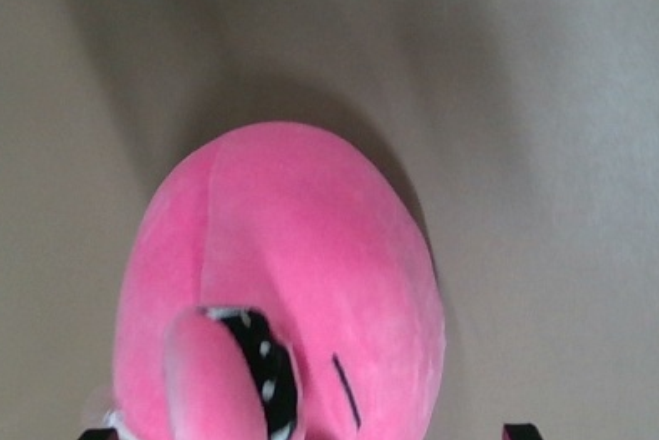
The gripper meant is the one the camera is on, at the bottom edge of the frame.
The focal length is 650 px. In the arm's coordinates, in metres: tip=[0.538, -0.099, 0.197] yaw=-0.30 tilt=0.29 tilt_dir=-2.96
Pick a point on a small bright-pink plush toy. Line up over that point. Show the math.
Small bright-pink plush toy: at (278, 353)
Where the gripper would land: (392, 285)
Offset right in the image ~ -0.029 m
Offset up in the image ~ -0.005 m
Image right, in the arm's axes = (cos(yaw), sin(yaw)) = (cos(-0.30), sin(-0.30)) = (0.955, -0.296)
Image up, in the arm's axes = (-sin(yaw), cos(yaw)) = (0.296, 0.955)
Move = offset right * image right + offset up * image up = -0.029 * (0.955, -0.296) + (-0.005) * (0.296, 0.955) = (-0.029, 0.004) m
Goal = tip + move = (0.538, -0.099) + (-0.029, 0.004) = (0.509, -0.095) m
Distance to move = sqrt((-0.029)**2 + 0.004**2) = 0.029 m
Already lined up (within 0.02 m)? 0.029 >= 0.02, so no
